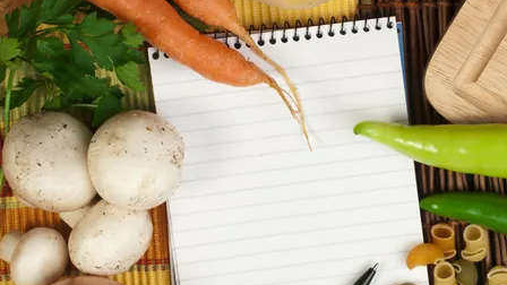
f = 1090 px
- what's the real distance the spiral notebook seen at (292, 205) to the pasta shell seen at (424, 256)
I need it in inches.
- 2.4 inches
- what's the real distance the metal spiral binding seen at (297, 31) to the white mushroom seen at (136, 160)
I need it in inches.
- 3.5 inches
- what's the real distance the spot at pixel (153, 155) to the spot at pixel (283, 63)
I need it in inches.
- 2.8 inches
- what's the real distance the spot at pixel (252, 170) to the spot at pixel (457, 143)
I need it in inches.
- 3.5 inches
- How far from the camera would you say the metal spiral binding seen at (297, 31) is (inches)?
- 18.3 inches
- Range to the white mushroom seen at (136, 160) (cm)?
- 43.1 centimetres
